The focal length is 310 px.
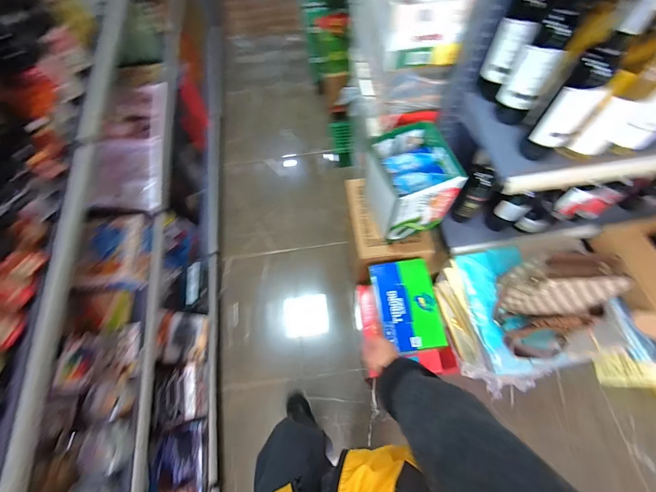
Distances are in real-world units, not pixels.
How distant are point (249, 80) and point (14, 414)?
84.55 inches

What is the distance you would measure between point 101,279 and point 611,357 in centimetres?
173.6

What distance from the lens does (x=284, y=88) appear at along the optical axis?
182.6 cm

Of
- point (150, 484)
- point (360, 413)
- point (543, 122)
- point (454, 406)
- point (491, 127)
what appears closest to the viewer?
point (454, 406)

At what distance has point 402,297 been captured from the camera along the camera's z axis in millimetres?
918

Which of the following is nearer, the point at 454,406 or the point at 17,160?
the point at 454,406

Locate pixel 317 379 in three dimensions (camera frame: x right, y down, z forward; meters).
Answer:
(-0.044, 0.549, 1.260)

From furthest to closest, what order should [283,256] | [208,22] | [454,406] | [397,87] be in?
1. [208,22]
2. [283,256]
3. [397,87]
4. [454,406]

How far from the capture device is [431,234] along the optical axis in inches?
39.51

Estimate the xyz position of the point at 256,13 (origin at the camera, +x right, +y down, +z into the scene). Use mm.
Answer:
(-519, -1689, 2231)

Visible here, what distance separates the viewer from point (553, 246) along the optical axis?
3.103 feet

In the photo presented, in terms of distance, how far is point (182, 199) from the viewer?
138.3cm

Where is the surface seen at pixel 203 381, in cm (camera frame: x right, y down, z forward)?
(-44.9, 48.8, 110.5)

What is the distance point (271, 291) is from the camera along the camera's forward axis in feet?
4.78

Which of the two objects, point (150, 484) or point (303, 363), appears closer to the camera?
point (150, 484)

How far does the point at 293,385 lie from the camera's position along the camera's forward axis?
48.58 inches

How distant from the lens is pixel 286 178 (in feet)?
5.60

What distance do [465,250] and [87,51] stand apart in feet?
3.89

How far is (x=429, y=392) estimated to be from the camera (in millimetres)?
441

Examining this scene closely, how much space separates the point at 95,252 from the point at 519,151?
43.59 inches

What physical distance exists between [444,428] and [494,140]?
0.59 m

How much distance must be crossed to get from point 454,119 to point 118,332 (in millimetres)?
1061

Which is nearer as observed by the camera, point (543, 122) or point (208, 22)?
point (543, 122)
